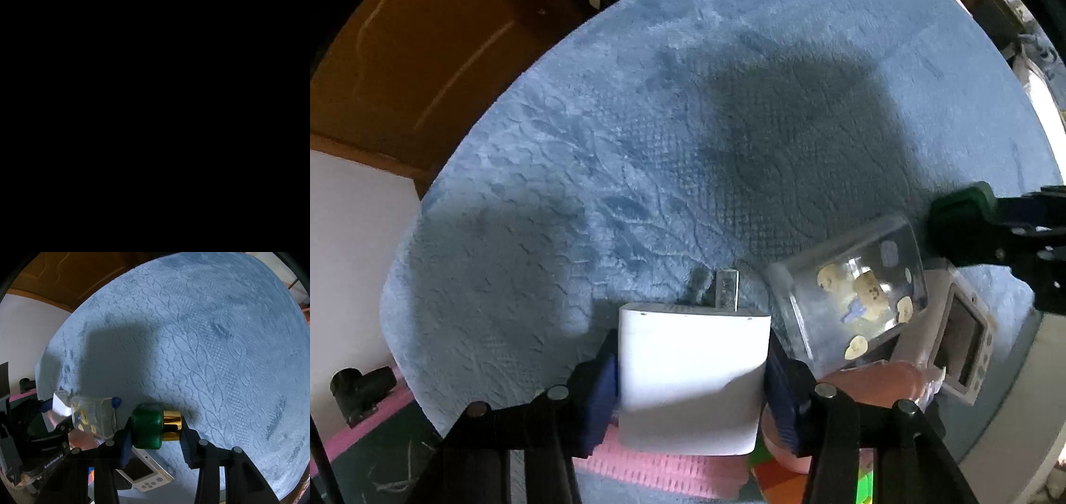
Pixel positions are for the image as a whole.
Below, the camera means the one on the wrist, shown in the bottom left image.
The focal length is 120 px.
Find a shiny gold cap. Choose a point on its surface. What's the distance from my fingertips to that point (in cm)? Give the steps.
Where the fingertips would meet: pixel (157, 421), depth ≈ 12.9 cm
Shiny gold cap: pixel (172, 425), depth ≈ 9.9 cm
Ahead = object depth - fingertip depth = 9.9 - 12.9 = -3.0 cm
Right of the fingertips ≈ 1.2 cm
Down from the fingertips ≈ -0.5 cm
Distance = √(ahead² + right² + down²) = √((-3.0)² + 1.2² + (-0.5)²) = 3.3 cm
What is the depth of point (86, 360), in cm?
14.4
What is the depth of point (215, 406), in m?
0.110
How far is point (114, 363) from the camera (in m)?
0.132
